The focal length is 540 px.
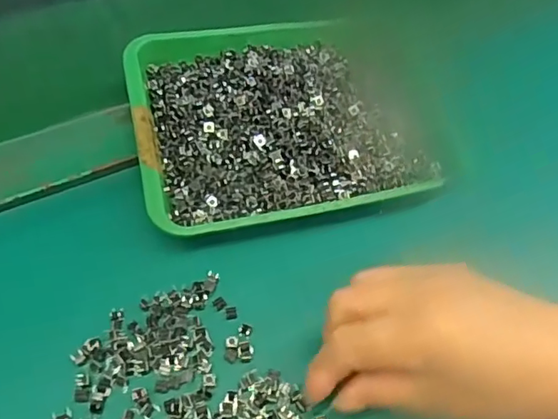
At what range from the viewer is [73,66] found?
44.8 cm

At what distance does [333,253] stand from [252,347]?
7.7cm

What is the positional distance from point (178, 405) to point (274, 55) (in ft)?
0.827

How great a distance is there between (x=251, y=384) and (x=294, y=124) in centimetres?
17.1

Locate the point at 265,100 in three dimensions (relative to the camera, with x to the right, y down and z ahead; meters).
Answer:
(-0.010, -0.075, 0.377)

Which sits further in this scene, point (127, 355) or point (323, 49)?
point (323, 49)

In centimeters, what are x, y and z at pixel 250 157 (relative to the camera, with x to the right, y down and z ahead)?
(-1.9, -3.4, 35.2)

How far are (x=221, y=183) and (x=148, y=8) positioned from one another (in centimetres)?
22.7

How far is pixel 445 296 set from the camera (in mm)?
241

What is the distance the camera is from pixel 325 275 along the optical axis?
12.82 inches

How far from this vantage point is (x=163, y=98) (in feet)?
1.247

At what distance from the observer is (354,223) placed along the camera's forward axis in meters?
0.337

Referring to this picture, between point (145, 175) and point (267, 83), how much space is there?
0.112 meters

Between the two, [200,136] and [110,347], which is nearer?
[110,347]

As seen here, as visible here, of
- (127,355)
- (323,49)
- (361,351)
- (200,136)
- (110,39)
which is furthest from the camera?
(110,39)

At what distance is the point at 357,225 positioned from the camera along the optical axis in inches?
13.27

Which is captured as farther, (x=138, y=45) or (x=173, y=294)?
(x=138, y=45)

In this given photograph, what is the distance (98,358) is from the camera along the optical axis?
0.950 feet

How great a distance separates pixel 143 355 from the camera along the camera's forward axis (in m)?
0.292

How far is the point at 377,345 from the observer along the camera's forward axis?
0.231m

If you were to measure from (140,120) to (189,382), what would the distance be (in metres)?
0.171

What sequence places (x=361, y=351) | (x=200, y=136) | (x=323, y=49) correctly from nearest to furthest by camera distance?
(x=361, y=351), (x=200, y=136), (x=323, y=49)

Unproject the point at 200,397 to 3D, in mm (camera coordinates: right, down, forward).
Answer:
(-41, 98, 280)
